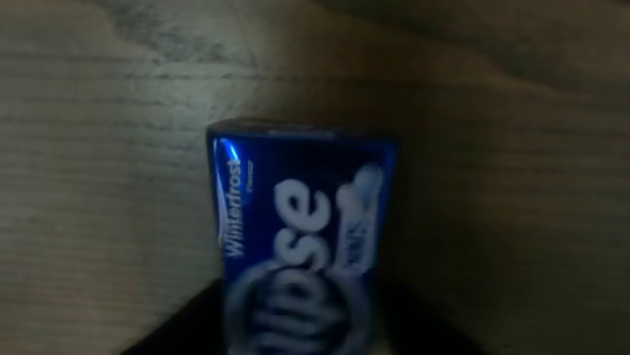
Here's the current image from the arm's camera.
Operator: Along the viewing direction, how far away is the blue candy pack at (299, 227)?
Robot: 6.3 centimeters.
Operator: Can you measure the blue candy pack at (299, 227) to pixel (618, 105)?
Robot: 8.4 centimeters.
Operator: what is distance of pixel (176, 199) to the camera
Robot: 8.6 centimeters.
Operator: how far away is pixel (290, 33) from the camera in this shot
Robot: 7.5 centimeters.
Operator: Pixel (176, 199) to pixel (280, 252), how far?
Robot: 3.8 centimeters.
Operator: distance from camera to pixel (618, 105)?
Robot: 7.8 centimeters.
